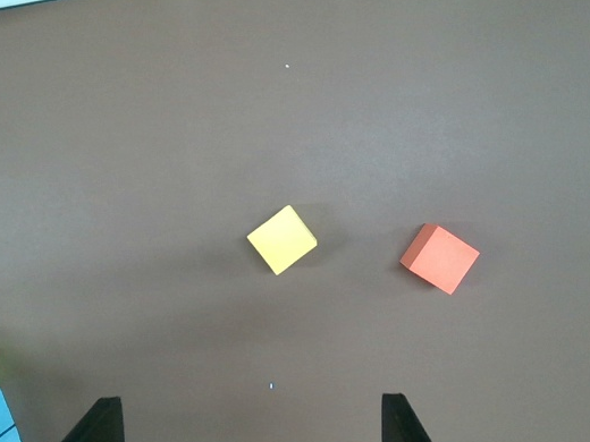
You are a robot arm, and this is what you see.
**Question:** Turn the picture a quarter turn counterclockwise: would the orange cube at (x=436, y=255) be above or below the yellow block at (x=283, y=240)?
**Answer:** above

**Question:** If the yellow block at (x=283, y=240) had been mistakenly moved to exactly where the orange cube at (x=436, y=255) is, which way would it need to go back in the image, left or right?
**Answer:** left

